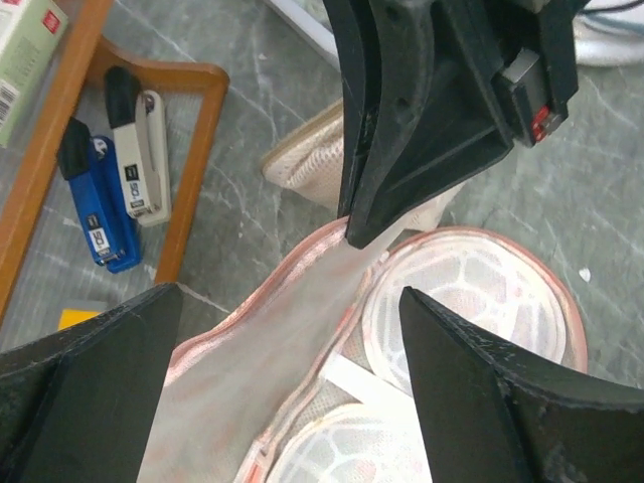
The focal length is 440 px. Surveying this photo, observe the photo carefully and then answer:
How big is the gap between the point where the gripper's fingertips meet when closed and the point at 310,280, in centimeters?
6.2

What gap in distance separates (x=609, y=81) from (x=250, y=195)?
363mm

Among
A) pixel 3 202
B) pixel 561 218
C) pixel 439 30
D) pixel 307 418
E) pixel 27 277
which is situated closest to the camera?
pixel 439 30

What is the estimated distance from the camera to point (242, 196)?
1.415ft

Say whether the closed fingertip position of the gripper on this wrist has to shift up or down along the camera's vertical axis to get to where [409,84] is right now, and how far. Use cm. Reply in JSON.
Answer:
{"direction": "up", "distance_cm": 6.6}

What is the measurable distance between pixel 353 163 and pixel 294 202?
246 mm

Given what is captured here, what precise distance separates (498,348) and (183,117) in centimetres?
44.1

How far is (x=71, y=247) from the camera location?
433mm

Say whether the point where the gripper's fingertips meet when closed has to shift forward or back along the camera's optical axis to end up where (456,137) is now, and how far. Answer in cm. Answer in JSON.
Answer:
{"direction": "forward", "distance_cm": 2.3}

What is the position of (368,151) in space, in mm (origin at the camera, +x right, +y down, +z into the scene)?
(19, -36, 176)

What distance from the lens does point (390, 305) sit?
1.189ft

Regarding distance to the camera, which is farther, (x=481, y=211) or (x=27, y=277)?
(x=27, y=277)

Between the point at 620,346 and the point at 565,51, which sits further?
the point at 620,346

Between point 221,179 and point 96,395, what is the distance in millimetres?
366

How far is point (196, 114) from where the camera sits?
46.0 centimetres

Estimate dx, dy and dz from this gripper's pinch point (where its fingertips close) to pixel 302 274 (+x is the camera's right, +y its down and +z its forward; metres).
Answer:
(0.002, -0.003, 0.050)

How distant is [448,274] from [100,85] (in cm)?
39.9

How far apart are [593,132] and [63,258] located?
528 mm

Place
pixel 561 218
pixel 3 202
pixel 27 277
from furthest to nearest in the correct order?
pixel 27 277, pixel 561 218, pixel 3 202

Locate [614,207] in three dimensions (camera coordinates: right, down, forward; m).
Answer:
(0.254, -0.029, 0.384)

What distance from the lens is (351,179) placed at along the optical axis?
0.185m

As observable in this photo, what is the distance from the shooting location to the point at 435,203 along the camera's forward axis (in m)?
0.337

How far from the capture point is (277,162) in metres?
0.314

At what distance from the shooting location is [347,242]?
203 mm

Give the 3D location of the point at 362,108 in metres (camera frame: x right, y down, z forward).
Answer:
(0.015, -0.049, 0.162)

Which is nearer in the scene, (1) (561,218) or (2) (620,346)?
(2) (620,346)

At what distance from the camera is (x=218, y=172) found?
1.453 ft
